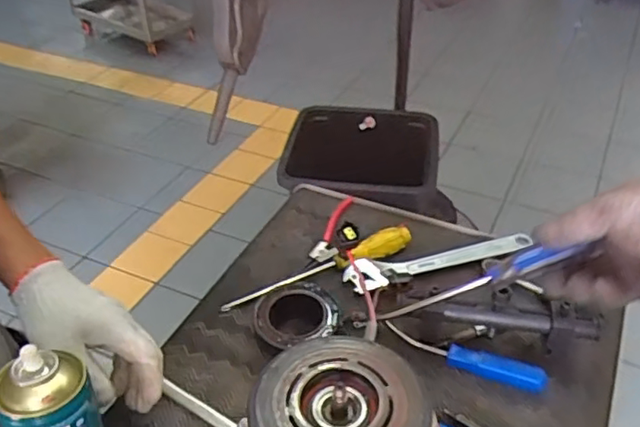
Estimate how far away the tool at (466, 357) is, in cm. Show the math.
Edge pixels: (387, 327), (548, 376)
Physical size parallel to the image plane ≈ 17.9 cm
Size in pixels = √((548 − 387)² + (376 − 327)²) = 168 px
Focal length ≈ 600 px
Depth = focal length × physical size / size in pixels = 600 × 17.9 / 168 = 63.9 cm
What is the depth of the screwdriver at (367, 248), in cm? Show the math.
Edge pixels: (219, 309), (410, 232)
Physical size parallel to the image plane ≈ 25.4 cm
Size in pixels = √((410 − 219)² + (309 − 232)²) = 206 px
Depth = focal length × physical size / size in pixels = 600 × 25.4 / 206 = 74.0 cm
